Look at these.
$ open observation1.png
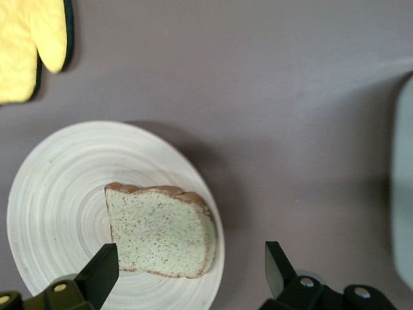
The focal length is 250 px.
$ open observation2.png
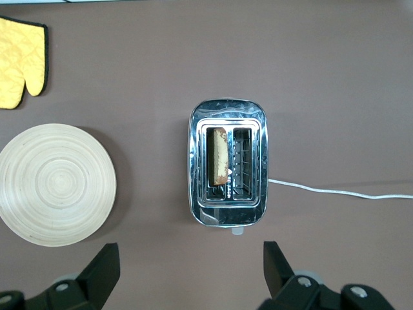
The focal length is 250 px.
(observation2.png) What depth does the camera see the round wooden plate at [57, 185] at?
633mm
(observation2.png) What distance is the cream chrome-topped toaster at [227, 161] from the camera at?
436mm
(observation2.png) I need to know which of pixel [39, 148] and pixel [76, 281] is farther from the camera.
pixel [39, 148]
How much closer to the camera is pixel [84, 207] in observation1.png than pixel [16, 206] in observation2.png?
276mm
